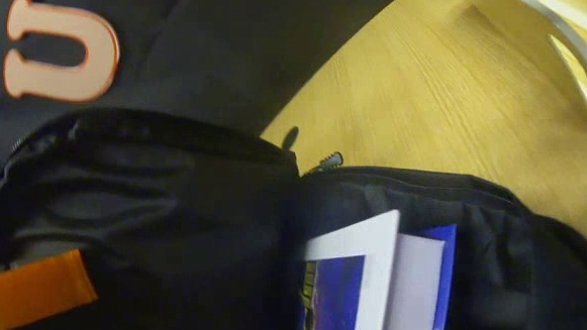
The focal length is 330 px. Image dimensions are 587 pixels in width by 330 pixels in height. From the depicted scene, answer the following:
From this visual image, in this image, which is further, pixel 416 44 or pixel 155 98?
pixel 155 98

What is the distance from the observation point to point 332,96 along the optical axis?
49.4 cm

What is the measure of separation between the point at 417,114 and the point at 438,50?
9.5cm

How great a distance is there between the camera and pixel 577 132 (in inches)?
5.91

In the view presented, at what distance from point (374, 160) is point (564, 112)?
202 millimetres

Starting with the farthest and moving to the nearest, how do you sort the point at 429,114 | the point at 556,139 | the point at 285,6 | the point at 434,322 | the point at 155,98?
the point at 155,98 → the point at 285,6 → the point at 429,114 → the point at 556,139 → the point at 434,322

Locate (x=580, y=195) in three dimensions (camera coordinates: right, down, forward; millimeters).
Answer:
(169, 12, 136)

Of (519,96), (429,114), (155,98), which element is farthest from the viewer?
(155,98)

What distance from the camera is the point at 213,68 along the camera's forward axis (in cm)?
58.9

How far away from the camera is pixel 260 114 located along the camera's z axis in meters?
0.718

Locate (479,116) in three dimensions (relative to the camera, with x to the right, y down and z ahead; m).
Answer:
(0.148, -0.051, 0.232)

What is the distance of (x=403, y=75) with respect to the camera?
1.153 ft

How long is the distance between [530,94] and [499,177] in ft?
0.267

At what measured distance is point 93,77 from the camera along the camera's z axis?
550mm

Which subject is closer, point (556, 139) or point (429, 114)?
point (556, 139)

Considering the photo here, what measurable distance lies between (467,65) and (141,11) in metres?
0.504

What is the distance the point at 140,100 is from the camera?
629 millimetres

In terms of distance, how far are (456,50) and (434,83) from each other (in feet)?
0.163

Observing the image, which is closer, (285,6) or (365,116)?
(365,116)

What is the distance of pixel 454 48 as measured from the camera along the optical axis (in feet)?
0.955

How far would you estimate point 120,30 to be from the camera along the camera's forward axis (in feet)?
1.562

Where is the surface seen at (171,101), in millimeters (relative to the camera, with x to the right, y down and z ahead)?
(-262, -160, 648)

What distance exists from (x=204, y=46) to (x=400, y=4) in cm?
34.1
